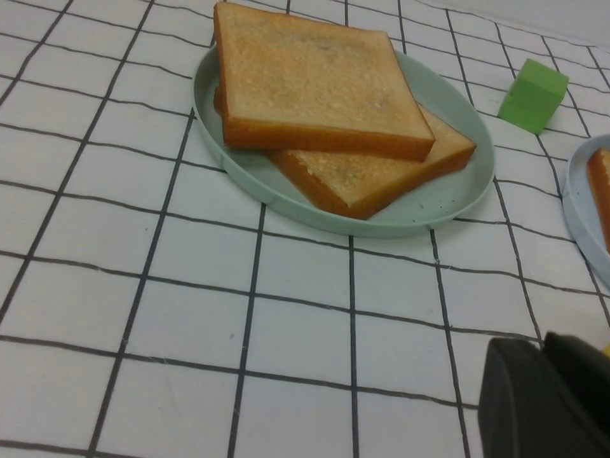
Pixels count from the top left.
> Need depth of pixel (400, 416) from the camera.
Roughly 9.4 inches from the viewpoint.
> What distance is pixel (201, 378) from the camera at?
9.0 inches or so.
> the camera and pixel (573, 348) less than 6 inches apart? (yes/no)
yes
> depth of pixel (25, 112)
12.0 inches from the camera.
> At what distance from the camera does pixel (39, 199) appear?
Maybe 10.6 inches.
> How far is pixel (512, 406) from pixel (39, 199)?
That's roughly 9.4 inches.
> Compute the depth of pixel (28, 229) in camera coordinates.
Depth: 10.1 inches.
